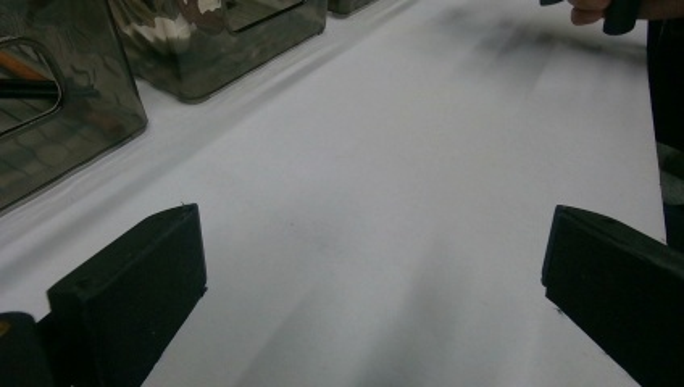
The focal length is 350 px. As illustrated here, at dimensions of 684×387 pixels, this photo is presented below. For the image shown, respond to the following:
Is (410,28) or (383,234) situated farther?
(410,28)

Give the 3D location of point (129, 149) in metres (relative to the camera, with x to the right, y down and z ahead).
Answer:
(-0.109, -0.023, 0.179)

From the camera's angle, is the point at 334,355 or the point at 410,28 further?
the point at 410,28

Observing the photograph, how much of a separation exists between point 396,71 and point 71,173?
21.5 centimetres

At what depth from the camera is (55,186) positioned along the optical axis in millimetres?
158

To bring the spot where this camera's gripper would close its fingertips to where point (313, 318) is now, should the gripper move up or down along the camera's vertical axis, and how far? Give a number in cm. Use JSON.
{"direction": "down", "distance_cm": 4.0}

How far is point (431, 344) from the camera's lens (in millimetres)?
133

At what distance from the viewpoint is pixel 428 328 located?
138mm

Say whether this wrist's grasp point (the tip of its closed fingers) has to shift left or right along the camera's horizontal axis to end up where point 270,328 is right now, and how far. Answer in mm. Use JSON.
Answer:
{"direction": "left", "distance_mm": 36}

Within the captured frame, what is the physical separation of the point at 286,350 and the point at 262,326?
13mm

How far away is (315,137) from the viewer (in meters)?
0.20

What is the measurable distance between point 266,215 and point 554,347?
0.13 m

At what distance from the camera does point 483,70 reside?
0.951 ft

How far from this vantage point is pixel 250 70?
0.24 meters

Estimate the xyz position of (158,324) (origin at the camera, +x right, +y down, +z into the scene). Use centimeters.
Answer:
(-3.5, 2.5, 6.7)

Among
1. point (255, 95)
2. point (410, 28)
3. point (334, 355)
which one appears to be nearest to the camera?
point (334, 355)

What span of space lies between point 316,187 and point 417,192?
53 mm

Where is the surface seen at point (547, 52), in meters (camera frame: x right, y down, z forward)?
(0.195, -0.134, 0.330)

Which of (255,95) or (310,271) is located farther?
(255,95)

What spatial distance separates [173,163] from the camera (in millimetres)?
177

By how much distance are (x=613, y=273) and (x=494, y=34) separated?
33.5cm

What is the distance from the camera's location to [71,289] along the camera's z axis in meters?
0.05

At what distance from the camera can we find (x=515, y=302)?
150 mm

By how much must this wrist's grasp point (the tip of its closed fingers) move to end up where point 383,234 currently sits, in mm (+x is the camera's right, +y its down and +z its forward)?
(10, 12, 51)

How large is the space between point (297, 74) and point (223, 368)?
7.55 inches

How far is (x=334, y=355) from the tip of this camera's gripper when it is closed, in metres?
0.05

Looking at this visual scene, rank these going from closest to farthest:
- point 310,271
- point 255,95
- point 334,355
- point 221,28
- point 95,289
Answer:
point 95,289 < point 334,355 < point 310,271 < point 221,28 < point 255,95
